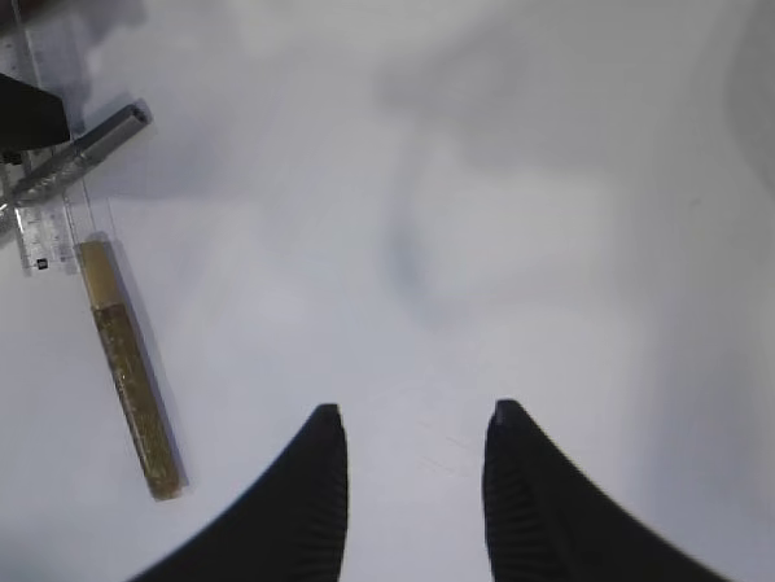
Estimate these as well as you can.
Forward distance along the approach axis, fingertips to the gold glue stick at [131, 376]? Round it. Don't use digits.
Seventeen centimetres
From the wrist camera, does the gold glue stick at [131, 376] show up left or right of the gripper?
Left
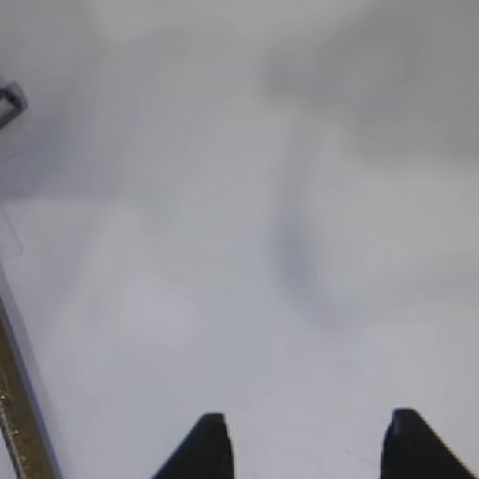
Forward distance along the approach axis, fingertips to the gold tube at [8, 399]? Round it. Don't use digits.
Sixteen centimetres
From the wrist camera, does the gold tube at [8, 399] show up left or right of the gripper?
Left
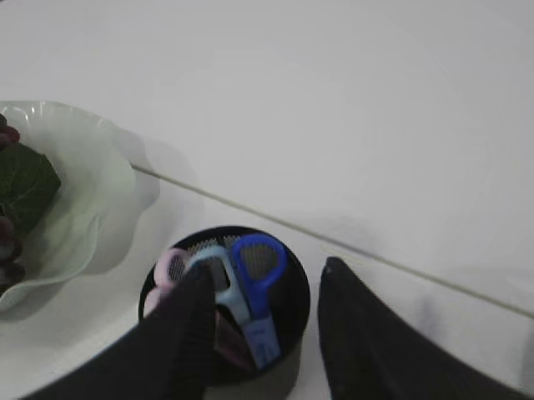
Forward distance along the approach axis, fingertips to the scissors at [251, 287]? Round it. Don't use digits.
Six centimetres
